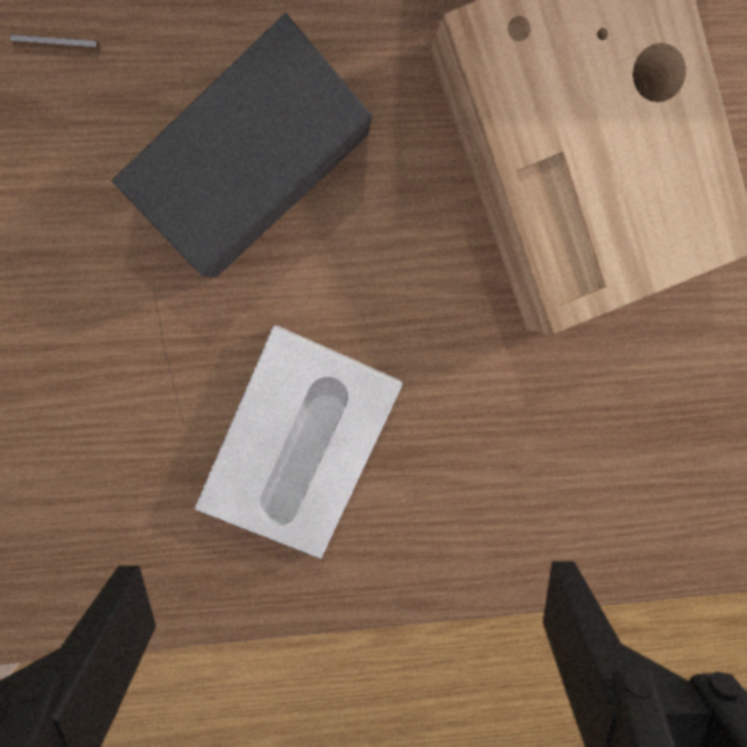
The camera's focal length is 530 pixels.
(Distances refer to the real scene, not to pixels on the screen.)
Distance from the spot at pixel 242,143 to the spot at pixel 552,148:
11.1 cm
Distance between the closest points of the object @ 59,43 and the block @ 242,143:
4.5 cm
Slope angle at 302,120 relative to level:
0°
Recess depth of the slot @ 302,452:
0.8 cm
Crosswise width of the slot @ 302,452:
1.7 cm
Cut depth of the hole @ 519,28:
0.5 cm
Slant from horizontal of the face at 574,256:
0°
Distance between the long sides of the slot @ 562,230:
1.9 cm
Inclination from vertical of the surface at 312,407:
90°
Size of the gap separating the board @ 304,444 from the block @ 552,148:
5.9 cm
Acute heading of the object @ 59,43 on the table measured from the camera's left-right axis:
2°
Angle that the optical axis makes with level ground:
81°
